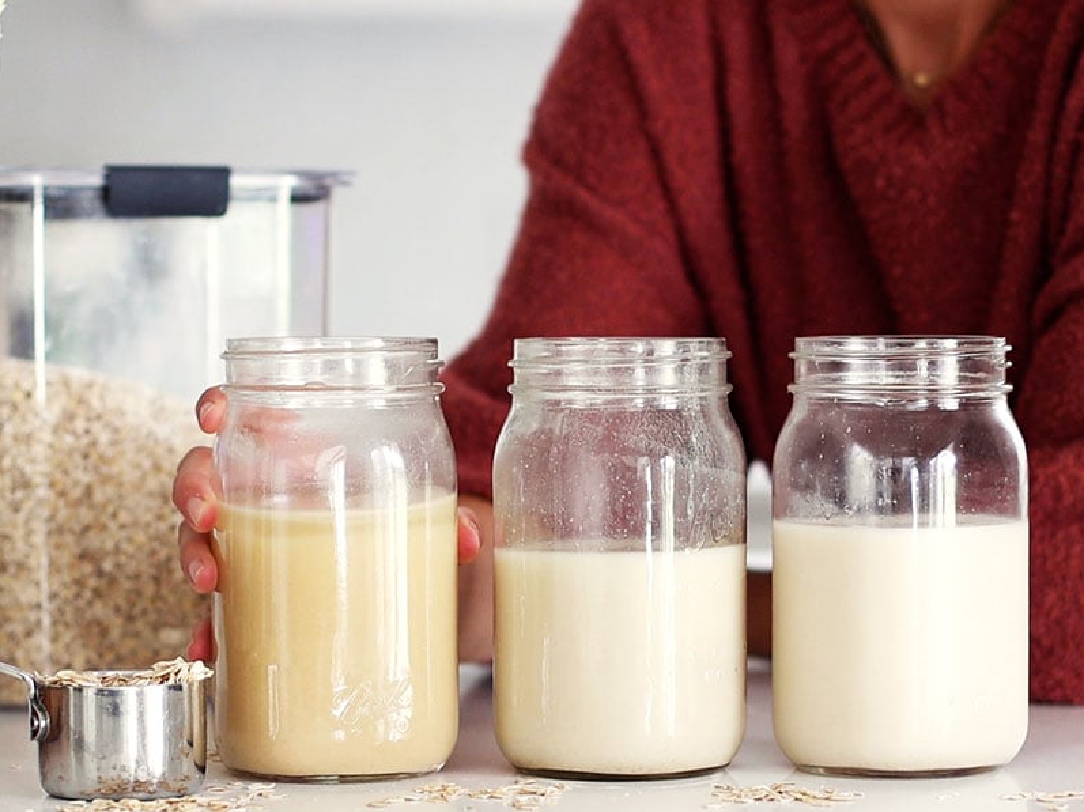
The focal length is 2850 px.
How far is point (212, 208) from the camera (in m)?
1.291
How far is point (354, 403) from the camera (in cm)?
105.2
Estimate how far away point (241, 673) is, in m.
1.053
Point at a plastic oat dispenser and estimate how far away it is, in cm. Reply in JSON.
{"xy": [90, 386], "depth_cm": 125.9}
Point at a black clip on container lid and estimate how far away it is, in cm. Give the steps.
Location: (167, 191)
Edge pixels: (106, 191), (229, 189)
Size in pixels = sqrt((229 - 106)**2 + (191 - 189)**2) = 123 px
Real size ~ 5.5 cm
Depth = focal length * real size / size in pixels = 2850 * 5.5 / 123 = 127.4 cm
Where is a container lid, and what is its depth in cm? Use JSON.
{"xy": [127, 185], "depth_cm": 127.5}
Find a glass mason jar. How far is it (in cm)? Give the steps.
Location: (335, 561)
Edge pixels: (332, 337), (339, 778)
Size in pixels = sqrt((339 - 332)**2 + (778 - 337)**2) = 441 px
Real size ~ 16.2 cm
Depth = focal length * real size / size in pixels = 2850 * 16.2 / 441 = 104.7 cm
